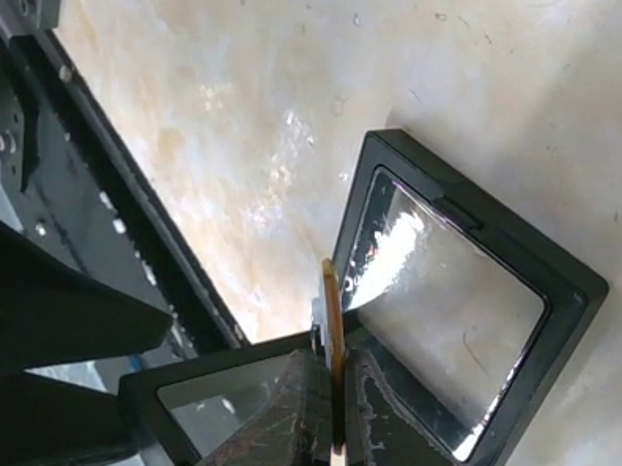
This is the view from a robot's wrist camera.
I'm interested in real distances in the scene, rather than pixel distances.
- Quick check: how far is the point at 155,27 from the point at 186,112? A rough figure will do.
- Around 0.03 m.
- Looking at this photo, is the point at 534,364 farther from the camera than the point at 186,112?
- No.
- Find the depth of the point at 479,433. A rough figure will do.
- Around 0.17 m.
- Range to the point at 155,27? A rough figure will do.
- Around 0.27 m.
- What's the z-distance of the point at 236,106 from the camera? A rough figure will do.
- Around 0.23 m.
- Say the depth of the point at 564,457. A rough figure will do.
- Around 0.15 m.
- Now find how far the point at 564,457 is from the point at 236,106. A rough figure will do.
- Around 0.15 m.
